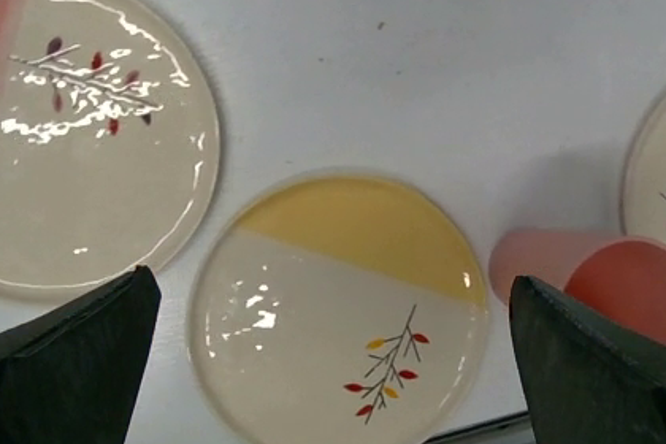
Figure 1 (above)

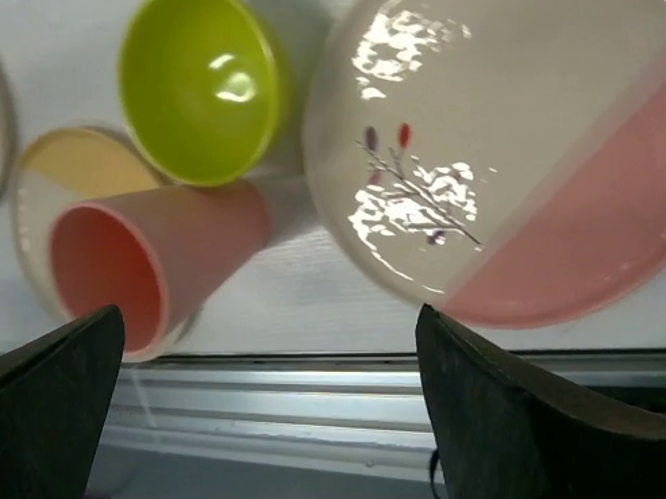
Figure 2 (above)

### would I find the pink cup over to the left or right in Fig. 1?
right

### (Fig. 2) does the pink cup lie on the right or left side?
left

